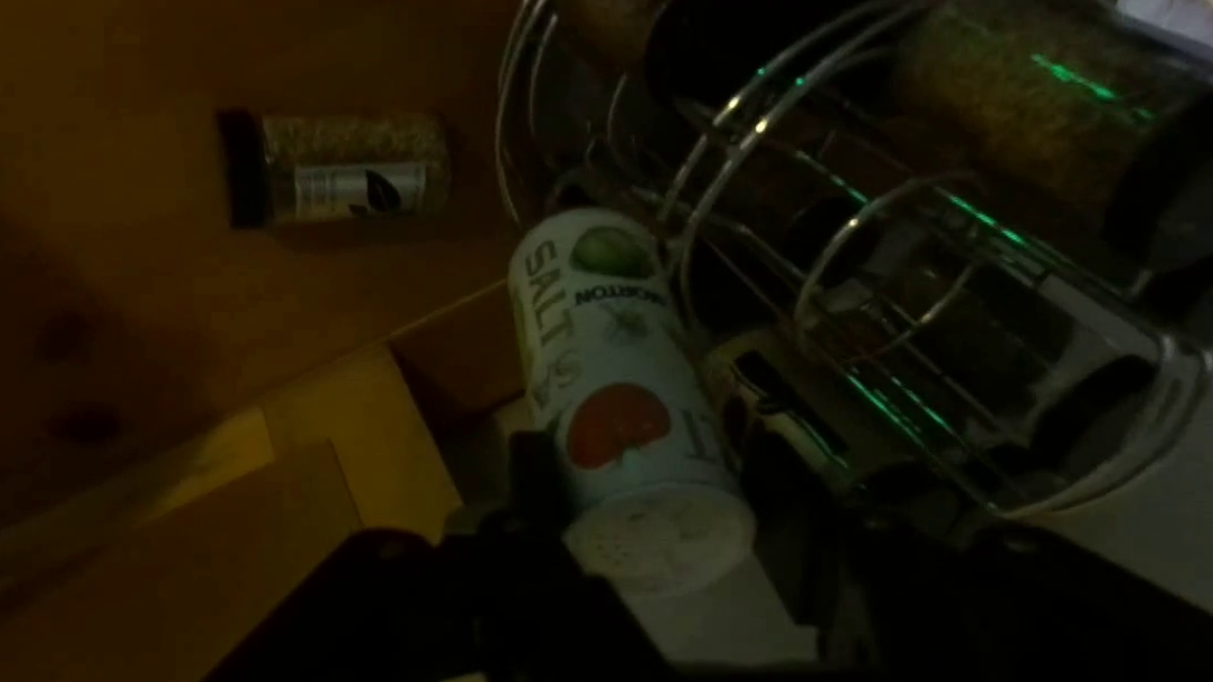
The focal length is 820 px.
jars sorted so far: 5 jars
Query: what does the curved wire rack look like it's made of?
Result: shiny metal
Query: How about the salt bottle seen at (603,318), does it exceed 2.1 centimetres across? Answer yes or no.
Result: Yes
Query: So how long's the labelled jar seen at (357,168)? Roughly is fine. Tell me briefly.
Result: I'd put the labelled jar seen at (357,168) at 9 centimetres.
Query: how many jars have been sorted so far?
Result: 5 jars
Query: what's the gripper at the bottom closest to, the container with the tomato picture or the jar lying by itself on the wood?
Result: the container with the tomato picture
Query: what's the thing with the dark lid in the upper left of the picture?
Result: a spice jar
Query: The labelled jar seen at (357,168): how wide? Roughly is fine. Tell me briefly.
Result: That'd be about 4 centimetres.
